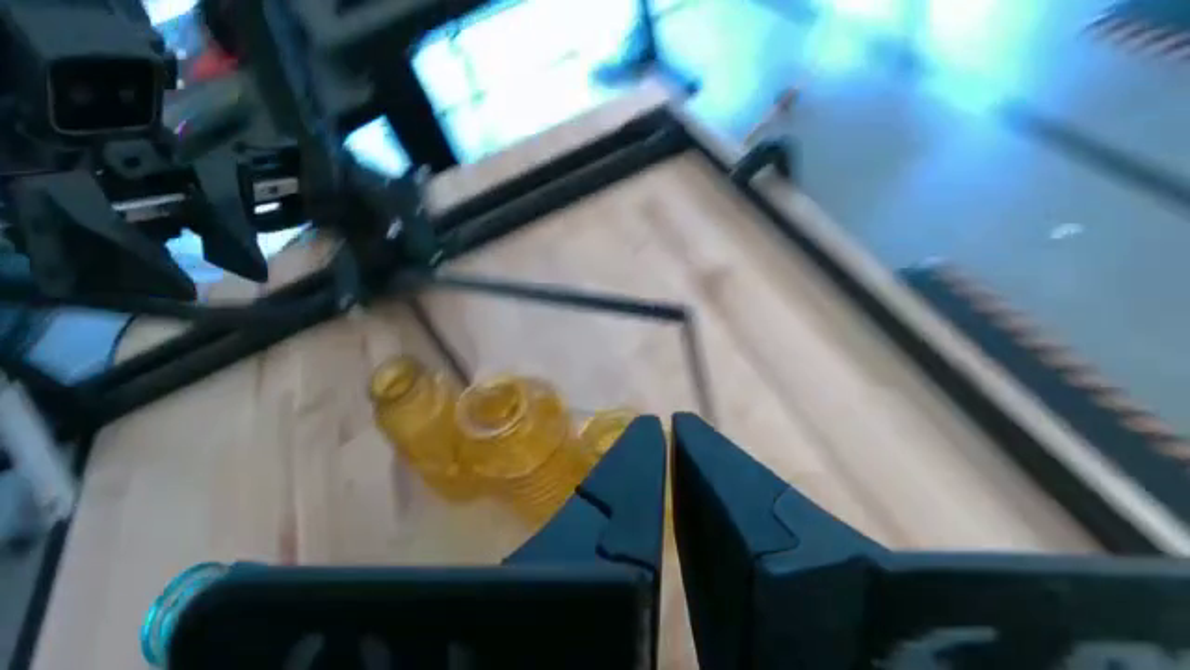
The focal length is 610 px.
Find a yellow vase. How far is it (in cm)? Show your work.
Location: (415, 391)
Edges: (405, 357), (438, 492)
Size in the image = sqrt((438 - 405)^2 + (492 - 357)^2) = 139 px
Physical size: about 8.8 cm
Distance from the camera = focal length * physical size / size in the image = 610 * 8.8 / 139 = 38.6 cm
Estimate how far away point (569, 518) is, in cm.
6.7
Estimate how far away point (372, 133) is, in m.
0.906
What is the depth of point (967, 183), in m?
1.747
